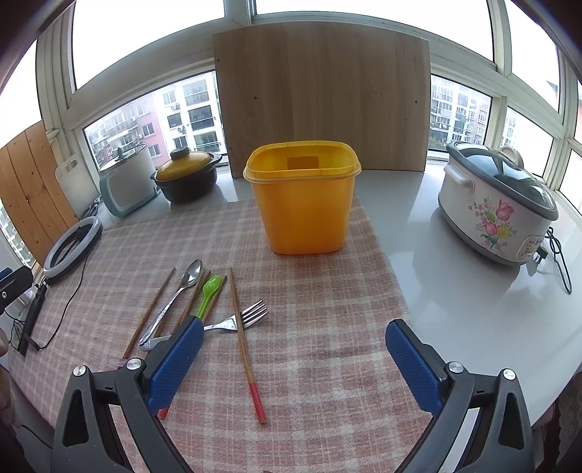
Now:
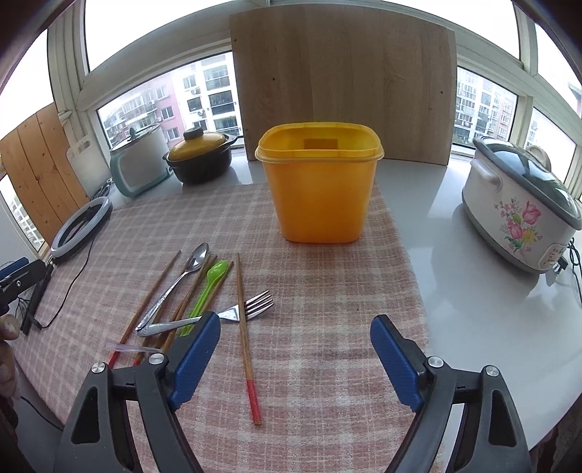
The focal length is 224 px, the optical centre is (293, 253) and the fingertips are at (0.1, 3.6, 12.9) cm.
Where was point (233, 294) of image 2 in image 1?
[229, 306]
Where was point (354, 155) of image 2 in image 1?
[335, 173]
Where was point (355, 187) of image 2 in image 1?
[336, 201]
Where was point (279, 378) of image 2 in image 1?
[279, 379]
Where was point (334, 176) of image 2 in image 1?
[316, 192]
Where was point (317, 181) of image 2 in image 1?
[301, 198]
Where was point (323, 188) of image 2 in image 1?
[307, 204]
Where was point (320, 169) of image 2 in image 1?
[304, 187]
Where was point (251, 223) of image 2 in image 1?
[241, 239]
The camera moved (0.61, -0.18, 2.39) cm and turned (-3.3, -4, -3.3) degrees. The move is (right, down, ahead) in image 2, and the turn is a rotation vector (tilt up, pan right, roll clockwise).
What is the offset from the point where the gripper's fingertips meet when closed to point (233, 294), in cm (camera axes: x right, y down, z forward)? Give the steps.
Same point in image 1: (229, 306)
Lens distortion: too large to triangulate
Depth ~ 27.1 cm
Right of the camera ~ -7.4 cm
Down from the camera ~ 5.2 cm
From the fingertips = (right, down, depth) - fingertips = (-7.4, 5.2, 27.1) - (0.1, 3.6, 12.9) = (-7.5, 1.6, 14.2) cm
Between the fingers? no
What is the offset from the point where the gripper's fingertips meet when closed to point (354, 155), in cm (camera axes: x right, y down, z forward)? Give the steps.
Same point in image 1: (335, 173)
Lens distortion: small
Corrected for the turn = (335, 173) rotated by (3.3, 4, 3.3) degrees = (358, 160)
Shift in y = 160 - 155 = 5 px, too small to triangulate
Depth ~ 20.1 cm
Right of the camera ~ 6.1 cm
Down from the camera ~ -9.6 cm
From the fingertips = (right, down, depth) - fingertips = (6.1, -9.6, 20.1) - (0.1, 3.6, 12.9) = (6.0, -13.2, 7.2) cm
Between the fingers? no
